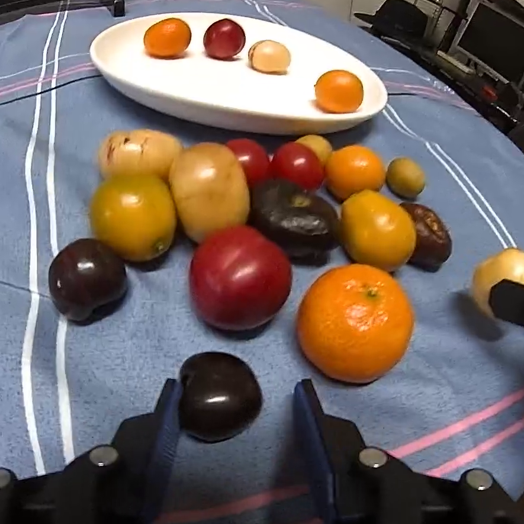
- Horizontally in the photo, is the path from the dark computer monitor to the tan fruit near (206, 180) to the right or to the left?
= left
- Relative to the dark computer monitor, is the white oval plate near (199, 89) farther from or closer to the camera?
= closer
- Is the red apple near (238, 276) too wide to go between the gripper's fingers at their full opening of 0.02 metres? (yes/no)
= Yes.
- Toward the red apple: must the dark computer monitor shift left or right in the frame?
= left
- In terms of the image's left and right, which way does the dark computer monitor go to reach the white oval plate near (199, 89)?
= left
